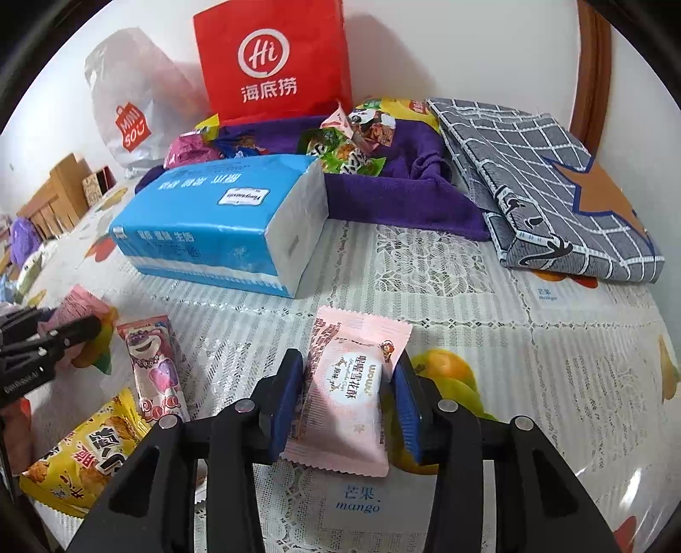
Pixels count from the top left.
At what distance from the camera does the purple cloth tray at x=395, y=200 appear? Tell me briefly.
Around 18.0 cm.
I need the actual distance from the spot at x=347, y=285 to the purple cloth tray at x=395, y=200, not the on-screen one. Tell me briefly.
Straight line: 7.4 cm.
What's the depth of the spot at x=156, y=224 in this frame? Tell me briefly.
The spot at x=156, y=224 sits about 12.4 cm away.
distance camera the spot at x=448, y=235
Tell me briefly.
I'd say 18.6 cm.
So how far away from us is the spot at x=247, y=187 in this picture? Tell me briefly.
That's 12.9 cm.
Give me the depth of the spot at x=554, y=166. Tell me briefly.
Depth: 23.5 cm.
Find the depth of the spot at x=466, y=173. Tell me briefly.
The camera is 23.1 cm from the spot at x=466, y=173.
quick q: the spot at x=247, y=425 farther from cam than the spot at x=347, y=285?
No.
